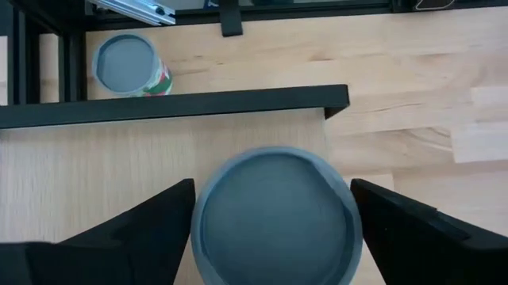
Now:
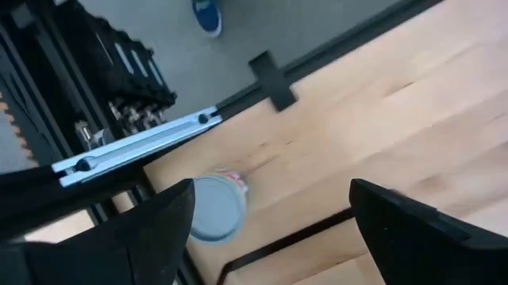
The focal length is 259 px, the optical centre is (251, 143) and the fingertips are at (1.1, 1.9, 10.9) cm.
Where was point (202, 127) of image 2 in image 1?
[157, 17]
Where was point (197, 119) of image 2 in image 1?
[155, 8]
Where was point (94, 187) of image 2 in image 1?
out of view
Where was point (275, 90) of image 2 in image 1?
[228, 20]
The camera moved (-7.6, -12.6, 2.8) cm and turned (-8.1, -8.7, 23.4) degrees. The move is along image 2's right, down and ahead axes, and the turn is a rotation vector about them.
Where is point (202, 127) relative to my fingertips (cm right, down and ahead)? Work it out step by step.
Same point in image 1: (157, 17)
Lens distortion: small
With the camera's turn undone = (157, 17) rotated by (8.1, 8.7, -23.4) degrees = (144, 20)
Disparity in y = 20 − 127 = -107 px
Pixels from centre = 20 − 143 = -123 px
Depth = (focal length × move down − pixels from centre × move ahead) ÷ disparity = (259 × (-12.6) − (-123) × 2.8) ÷ (-107) = (-3263.4 − (-344.4)) ÷ (-107) = -2919 ÷ (-107) = 27.3 cm
Right of the camera = (x − centre x) × depth ÷ focal length = (202 − 251) × 27.3 ÷ 259 = -5.2 cm
Down from the camera = (y − centre y) × depth ÷ focal length = (127 − 143) × 27.3 ÷ 259 = -1.7 cm
Offset = (right, down, depth) − fingertips = (-5.2, -1.7, 27.3) − (1.1, 1.9, 10.9) = (-6.3, -3.6, 16.4) cm
Between the fingers? no
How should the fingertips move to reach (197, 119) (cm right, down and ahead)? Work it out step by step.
Same point in image 1: (155, 8)
Lens distortion: small
With the camera's turn undone = (155, 8) rotated by (8.1, 8.7, -23.4) degrees = (139, 12)
Disparity in y = 12 − 119 = -107 px
Pixels from centre = 12 − 143 = -131 px
Depth = (focal length × move down − pixels from centre × move ahead) ÷ disparity = (259 × (-12.6) − (-131) × 2.8) ÷ (-107) = (-3263.4 − (-366.8)) ÷ (-107) = -2896.6 ÷ (-107) = 27.1 cm
Right of the camera = (x − centre x) × depth ÷ focal length = (197 − 251) × 27.1 ÷ 259 = -5.7 cm
Down from the camera = (y − centre y) × depth ÷ focal length = (119 − 143) × 27.1 ÷ 259 = -2.5 cm
Offset = (right, down, depth) − fingertips = (-5.7, -2.5, 27.1) − (1.1, 1.9, 10.9) = (-6.8, -4.4, 16.2) cm
Between the fingers? no
